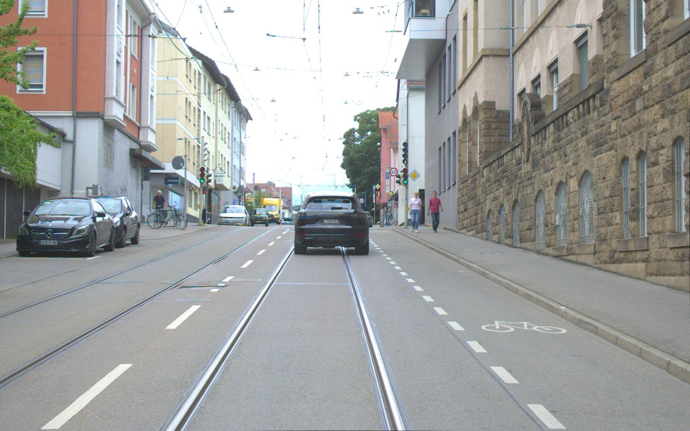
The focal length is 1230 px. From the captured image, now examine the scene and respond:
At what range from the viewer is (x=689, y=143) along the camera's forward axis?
19257mm

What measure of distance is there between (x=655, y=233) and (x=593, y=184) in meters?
4.94

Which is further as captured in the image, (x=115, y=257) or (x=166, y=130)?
(x=166, y=130)

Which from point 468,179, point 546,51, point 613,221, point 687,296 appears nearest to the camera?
point 687,296

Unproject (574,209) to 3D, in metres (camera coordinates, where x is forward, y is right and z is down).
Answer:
(28.84, 5.44, -0.04)

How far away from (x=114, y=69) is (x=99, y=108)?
192cm

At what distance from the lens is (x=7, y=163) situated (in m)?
41.5

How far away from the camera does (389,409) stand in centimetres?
903

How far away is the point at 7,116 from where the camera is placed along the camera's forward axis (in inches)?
1425

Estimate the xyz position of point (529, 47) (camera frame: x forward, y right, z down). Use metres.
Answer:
(41.39, 6.29, -5.45)

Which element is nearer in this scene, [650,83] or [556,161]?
[650,83]

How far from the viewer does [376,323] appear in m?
15.2

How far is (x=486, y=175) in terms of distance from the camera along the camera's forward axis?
146ft

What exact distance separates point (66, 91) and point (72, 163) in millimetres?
3007

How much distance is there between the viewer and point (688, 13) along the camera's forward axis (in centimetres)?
1945

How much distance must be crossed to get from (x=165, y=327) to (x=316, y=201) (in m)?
17.4

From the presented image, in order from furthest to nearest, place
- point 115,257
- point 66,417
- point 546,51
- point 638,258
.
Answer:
point 546,51, point 115,257, point 638,258, point 66,417

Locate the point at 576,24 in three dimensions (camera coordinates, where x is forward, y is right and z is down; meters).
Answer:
(33.50, 6.36, -5.03)

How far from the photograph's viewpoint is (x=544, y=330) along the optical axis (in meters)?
14.7

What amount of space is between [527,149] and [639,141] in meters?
13.2

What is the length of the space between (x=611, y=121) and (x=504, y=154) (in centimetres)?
1550

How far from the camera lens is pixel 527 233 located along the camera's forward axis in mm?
35672

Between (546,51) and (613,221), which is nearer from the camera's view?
(613,221)
